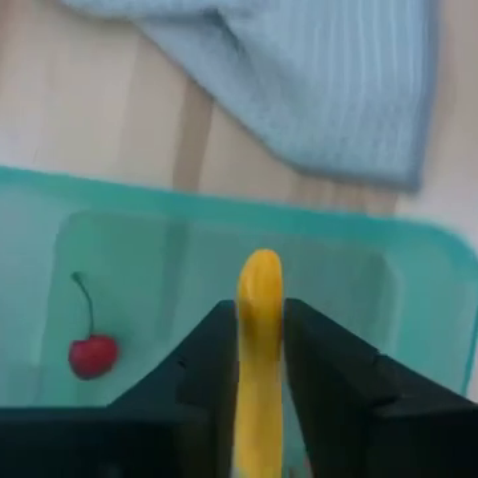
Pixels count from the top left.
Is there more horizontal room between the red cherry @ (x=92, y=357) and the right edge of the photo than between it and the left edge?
yes
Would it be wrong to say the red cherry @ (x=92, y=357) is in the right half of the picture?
yes
